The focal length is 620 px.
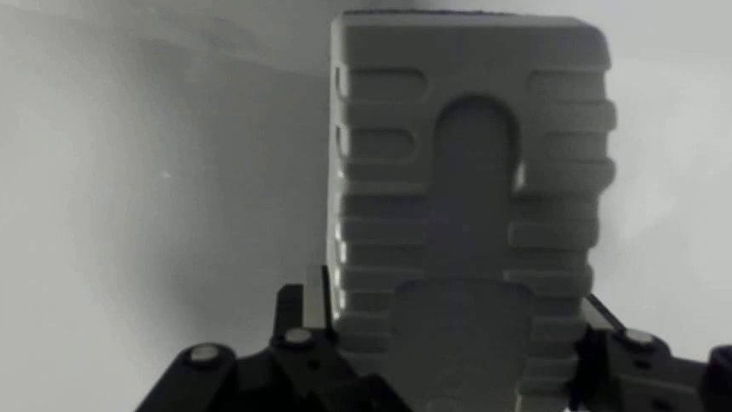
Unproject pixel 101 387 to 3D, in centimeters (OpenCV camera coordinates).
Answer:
(-10.1, 6.9, 22.6)

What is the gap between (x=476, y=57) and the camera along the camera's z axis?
121 mm

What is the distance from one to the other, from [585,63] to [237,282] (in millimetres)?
151

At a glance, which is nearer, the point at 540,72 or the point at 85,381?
the point at 540,72

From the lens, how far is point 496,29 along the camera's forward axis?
4.72 inches

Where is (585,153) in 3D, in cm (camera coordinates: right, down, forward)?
(4.3, -1.0, 12.6)

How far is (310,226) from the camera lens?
23.2cm

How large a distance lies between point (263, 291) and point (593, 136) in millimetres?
142

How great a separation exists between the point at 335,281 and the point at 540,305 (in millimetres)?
44

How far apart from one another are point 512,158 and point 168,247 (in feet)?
0.484

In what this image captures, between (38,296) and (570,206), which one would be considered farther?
(38,296)

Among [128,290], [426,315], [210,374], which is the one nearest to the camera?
[210,374]

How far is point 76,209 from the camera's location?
0.227m

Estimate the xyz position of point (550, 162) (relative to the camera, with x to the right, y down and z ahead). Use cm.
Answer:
(3.6, -0.9, 12.6)

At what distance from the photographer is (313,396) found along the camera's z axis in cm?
10.1

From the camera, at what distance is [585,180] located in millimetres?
127

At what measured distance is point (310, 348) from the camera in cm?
11.9

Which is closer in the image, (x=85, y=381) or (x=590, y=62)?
(x=590, y=62)

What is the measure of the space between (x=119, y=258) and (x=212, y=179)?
46 mm

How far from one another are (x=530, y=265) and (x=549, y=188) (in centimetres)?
1.7

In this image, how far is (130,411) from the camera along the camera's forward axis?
0.740 feet

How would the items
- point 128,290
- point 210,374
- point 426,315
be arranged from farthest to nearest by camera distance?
point 128,290 → point 426,315 → point 210,374

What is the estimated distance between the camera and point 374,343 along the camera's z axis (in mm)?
134
